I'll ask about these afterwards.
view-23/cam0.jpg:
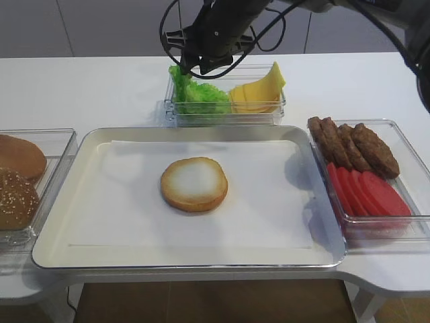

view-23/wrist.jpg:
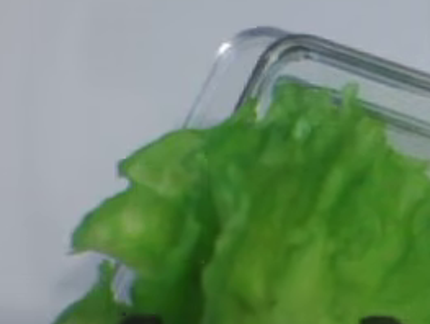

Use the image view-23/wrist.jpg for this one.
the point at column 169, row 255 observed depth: 14 cm
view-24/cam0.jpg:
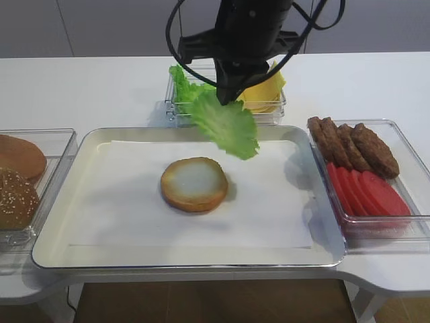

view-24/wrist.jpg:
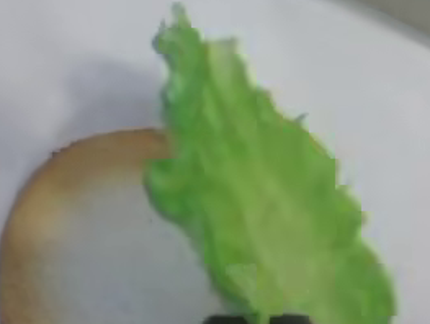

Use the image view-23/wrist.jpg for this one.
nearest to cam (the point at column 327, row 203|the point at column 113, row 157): the point at column 327, row 203
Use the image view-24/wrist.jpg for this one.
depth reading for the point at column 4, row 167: 27 cm
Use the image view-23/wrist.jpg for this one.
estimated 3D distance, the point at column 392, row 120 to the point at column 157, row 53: 11 cm
